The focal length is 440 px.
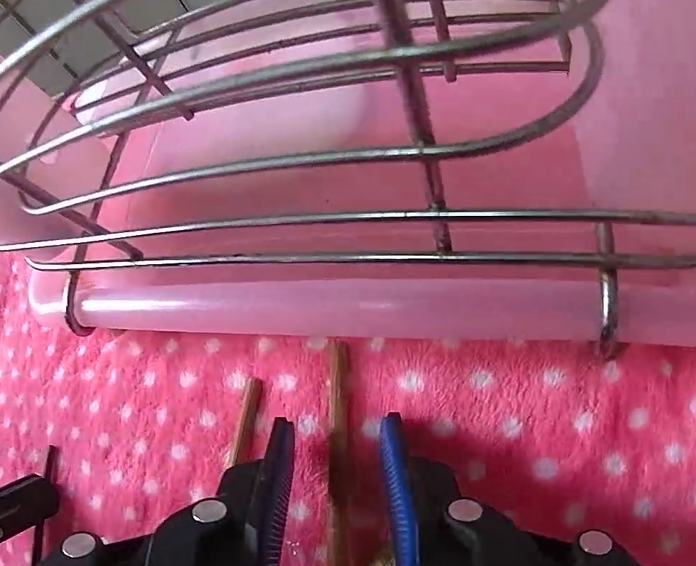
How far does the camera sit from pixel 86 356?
0.570 feet

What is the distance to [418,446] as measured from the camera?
121 millimetres

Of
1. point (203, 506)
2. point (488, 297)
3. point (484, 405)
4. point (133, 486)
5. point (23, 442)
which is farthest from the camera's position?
point (23, 442)

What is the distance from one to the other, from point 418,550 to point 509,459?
0.182 feet

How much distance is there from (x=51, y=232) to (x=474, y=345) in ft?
0.49

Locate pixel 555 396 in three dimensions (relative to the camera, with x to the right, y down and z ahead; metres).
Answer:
(0.061, 0.032, 0.115)

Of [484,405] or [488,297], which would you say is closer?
[488,297]

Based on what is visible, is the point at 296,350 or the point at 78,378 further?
the point at 78,378

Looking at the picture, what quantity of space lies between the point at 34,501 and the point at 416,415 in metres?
0.16

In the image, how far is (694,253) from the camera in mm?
79

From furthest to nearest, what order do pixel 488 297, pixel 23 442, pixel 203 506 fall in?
1. pixel 23 442
2. pixel 488 297
3. pixel 203 506

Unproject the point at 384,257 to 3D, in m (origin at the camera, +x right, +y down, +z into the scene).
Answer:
(0.008, -0.006, 0.100)

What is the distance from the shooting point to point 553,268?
93mm

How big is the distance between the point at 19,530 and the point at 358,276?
0.17 meters

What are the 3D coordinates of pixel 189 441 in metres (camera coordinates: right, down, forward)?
(-0.057, 0.056, 0.143)

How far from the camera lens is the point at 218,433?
141mm

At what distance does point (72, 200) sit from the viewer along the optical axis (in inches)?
3.62

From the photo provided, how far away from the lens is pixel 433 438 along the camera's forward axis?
12.1cm

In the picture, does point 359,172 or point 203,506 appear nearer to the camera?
point 203,506

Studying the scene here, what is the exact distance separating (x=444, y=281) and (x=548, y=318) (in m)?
0.03

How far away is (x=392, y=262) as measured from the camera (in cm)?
10.0

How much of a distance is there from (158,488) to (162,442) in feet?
0.06

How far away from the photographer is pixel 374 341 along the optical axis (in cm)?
13.9
